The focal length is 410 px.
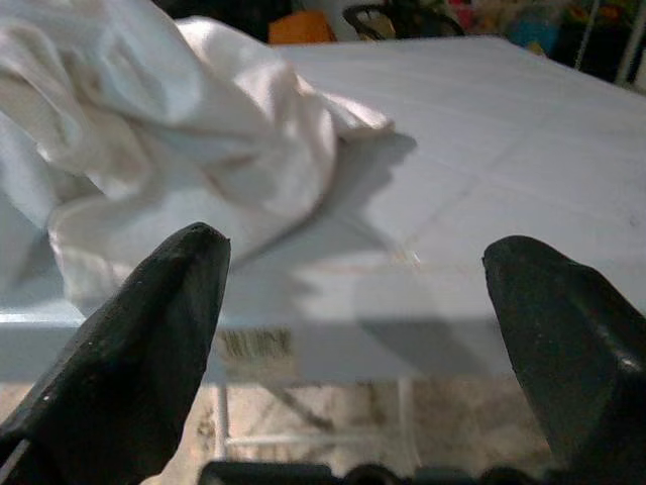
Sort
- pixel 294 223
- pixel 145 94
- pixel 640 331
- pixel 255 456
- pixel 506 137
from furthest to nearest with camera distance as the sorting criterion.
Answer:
pixel 255 456
pixel 506 137
pixel 294 223
pixel 145 94
pixel 640 331

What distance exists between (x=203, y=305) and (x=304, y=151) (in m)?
0.133

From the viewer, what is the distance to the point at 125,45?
15.5cm

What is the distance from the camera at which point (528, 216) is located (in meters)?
0.216

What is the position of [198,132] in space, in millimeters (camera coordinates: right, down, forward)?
(-52, -44, 171)

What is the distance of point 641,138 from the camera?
0.305 meters

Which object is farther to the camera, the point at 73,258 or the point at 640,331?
the point at 73,258

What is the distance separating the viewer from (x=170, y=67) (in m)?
0.161

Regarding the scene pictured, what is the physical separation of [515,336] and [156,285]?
7.5cm

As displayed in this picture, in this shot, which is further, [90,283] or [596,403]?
[90,283]

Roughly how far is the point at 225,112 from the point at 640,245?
0.200 meters

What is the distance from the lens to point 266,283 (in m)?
0.176

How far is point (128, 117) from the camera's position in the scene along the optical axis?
157 mm

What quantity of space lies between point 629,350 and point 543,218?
0.565 ft

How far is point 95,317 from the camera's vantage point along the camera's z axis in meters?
0.064

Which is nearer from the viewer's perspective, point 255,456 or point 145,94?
point 145,94

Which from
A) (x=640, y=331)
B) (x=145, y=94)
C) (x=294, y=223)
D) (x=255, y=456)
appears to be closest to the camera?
(x=640, y=331)

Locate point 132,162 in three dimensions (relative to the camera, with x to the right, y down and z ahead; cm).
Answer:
(-7.3, -2.9, 15.6)

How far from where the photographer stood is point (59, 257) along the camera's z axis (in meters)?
0.159

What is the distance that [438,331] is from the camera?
161mm

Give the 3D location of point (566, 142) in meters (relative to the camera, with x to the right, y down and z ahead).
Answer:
(0.183, -0.071, 0.305)

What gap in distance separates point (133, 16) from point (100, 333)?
14.6 cm
